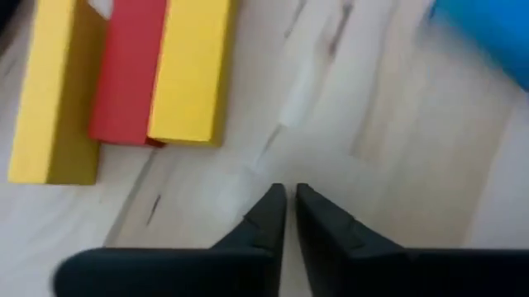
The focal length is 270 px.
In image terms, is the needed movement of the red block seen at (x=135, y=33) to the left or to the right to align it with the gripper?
right
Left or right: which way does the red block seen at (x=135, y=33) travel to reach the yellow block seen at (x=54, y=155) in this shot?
left
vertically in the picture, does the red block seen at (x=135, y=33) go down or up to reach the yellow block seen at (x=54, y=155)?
down
